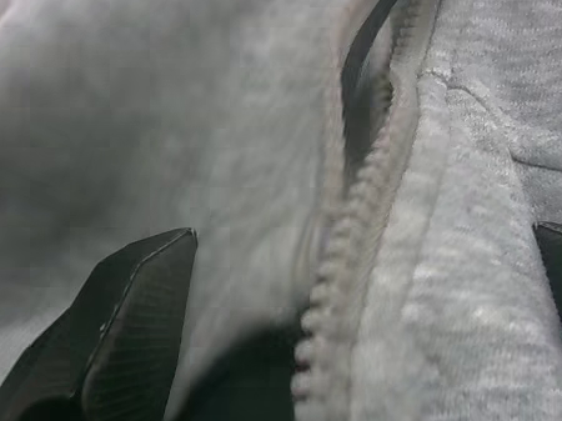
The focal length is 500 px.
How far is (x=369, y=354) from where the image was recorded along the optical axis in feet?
0.224

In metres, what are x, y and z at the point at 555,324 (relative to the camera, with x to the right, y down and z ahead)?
(0.046, 0.019, 0.080)

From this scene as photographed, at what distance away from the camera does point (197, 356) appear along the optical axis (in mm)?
87

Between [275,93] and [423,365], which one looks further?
[275,93]

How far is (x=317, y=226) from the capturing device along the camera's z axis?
8.6 centimetres

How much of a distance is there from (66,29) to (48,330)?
1.81 inches

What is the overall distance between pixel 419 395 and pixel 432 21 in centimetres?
7.8

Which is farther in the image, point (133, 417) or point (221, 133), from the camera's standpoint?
point (221, 133)

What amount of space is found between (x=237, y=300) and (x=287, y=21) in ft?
0.191

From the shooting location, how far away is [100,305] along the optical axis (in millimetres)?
67

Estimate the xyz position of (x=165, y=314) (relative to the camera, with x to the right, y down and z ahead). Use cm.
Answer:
(-1.9, 1.7, 8.1)

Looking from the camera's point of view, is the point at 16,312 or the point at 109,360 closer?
the point at 109,360

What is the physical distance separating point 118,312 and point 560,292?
73 mm

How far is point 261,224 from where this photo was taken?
0.305 feet

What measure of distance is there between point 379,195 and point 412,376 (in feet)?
0.099

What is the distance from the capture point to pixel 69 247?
0.296 ft

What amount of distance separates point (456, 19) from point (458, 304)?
0.067 m

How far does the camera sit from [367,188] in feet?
0.273

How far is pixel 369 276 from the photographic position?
75 millimetres

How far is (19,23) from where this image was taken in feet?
0.257

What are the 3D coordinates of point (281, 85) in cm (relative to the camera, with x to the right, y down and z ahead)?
(0.0, -2.5, 9.9)
